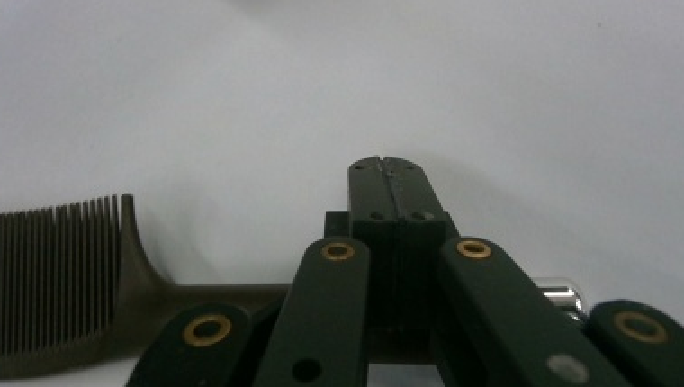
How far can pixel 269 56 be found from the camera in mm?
145

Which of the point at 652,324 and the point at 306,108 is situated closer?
the point at 652,324

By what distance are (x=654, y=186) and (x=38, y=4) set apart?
26.1 cm

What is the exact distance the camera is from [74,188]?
146 mm

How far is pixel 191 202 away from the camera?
5.15 inches

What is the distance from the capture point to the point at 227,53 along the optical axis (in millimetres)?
151

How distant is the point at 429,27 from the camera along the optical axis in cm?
13.1

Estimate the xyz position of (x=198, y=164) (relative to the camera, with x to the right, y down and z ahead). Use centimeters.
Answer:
(-4.9, -1.0, 13.6)

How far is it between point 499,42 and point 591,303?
3.21 inches

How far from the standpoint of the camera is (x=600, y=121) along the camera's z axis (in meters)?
0.106

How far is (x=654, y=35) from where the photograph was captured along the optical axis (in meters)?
0.110

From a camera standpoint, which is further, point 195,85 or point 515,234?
point 195,85

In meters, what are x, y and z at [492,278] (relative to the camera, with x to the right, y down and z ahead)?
(0.025, 0.014, 0.065)

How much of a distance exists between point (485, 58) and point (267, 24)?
0.082m

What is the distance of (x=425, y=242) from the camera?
0.078 m

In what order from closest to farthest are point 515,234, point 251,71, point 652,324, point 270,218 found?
point 652,324 < point 515,234 < point 270,218 < point 251,71

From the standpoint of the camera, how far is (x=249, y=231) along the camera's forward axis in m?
0.122

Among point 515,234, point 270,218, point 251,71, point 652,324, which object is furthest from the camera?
point 251,71

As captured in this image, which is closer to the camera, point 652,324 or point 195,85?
point 652,324

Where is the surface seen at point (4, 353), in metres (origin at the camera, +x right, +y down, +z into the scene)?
(-0.095, 0.045, 0.112)

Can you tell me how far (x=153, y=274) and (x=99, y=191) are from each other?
53 mm

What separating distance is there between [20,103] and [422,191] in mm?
180
